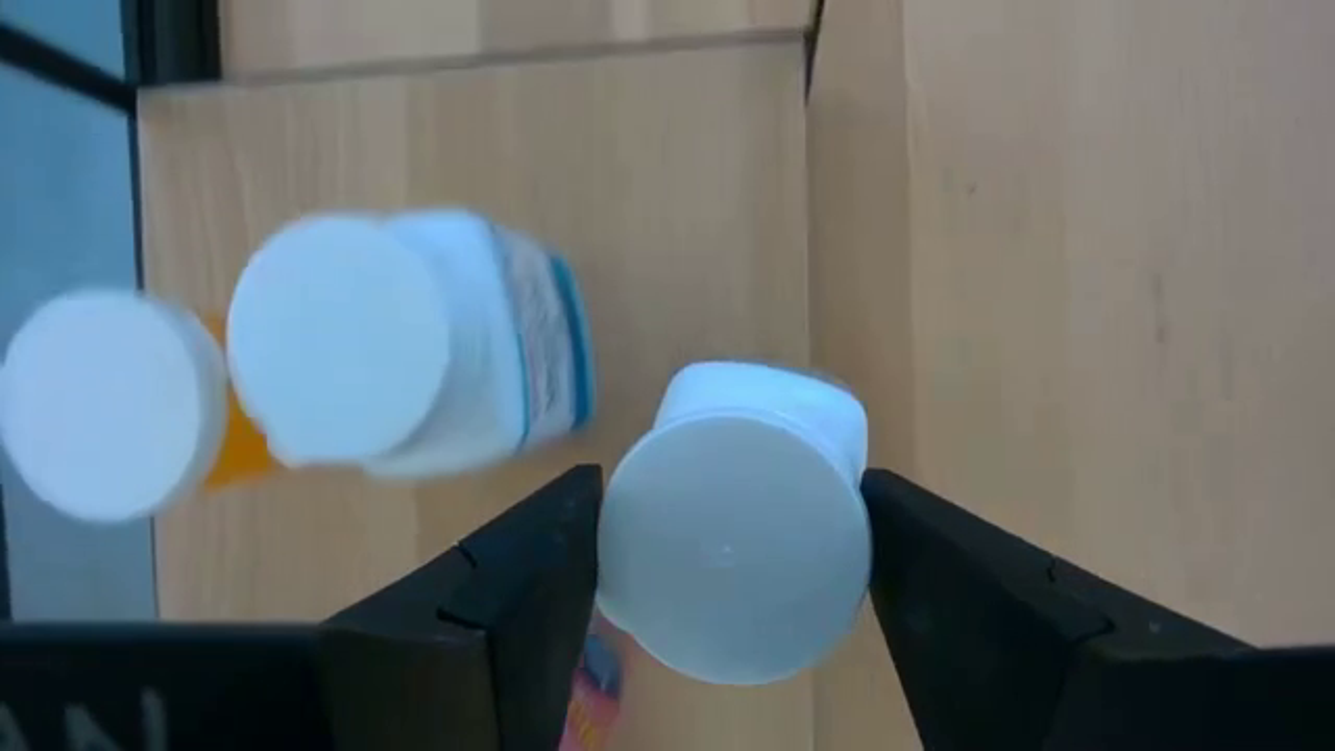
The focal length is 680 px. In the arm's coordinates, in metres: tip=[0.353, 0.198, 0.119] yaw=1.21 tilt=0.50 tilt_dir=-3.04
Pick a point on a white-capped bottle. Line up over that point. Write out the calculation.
White-capped bottle: at (735, 539)
Where the gripper would land: (735, 499)
Offset right in the image ≈ 0.002 m
Offset up in the image ≈ -0.005 m
Image right, in the arm's axes = (cos(yaw), sin(yaw)) = (cos(1.21), sin(1.21)) = (0.353, 0.936)
Image up, in the arm's axes = (-sin(yaw), cos(yaw)) = (-0.936, 0.353)
Move = offset right × image right + offset up × image up = 0.002 × (0.353, 0.936) + (-0.005) × (-0.936, 0.353) = (0.005, 0.000) m
Target = tip + move = (0.353, 0.198) + (0.005, 0.000) = (0.358, 0.198) m
Distance to move = √(0.005² + 0.000²) = 0.005 m
Lined up before the move (within 0.02 m)? 0.005 < 0.02, so yes
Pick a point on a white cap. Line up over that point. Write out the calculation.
White cap: at (115, 407)
Where the gripper would land: (735, 499)
Offset right in the image ≈ -0.122 m
Offset up in the image ≈ 0.015 m
Image right, in the arm's axes = (cos(yaw), sin(yaw)) = (cos(1.21), sin(1.21)) = (0.353, 0.936)
Image up, in the arm's axes = (-sin(yaw), cos(yaw)) = (-0.936, 0.353)
Move = offset right × image right + offset up × image up = -0.122 × (0.353, 0.936) + 0.015 × (-0.936, 0.353) = (-0.057, -0.109) m
Target = tip + move = (0.353, 0.198) + (-0.057, -0.109) = (0.296, 0.089) m
Distance to move = √((-0.057)² + (-0.109)²) = 0.123 m
Lined up before the move (within 0.02 m)? 0.123 ≥ 0.02, so no
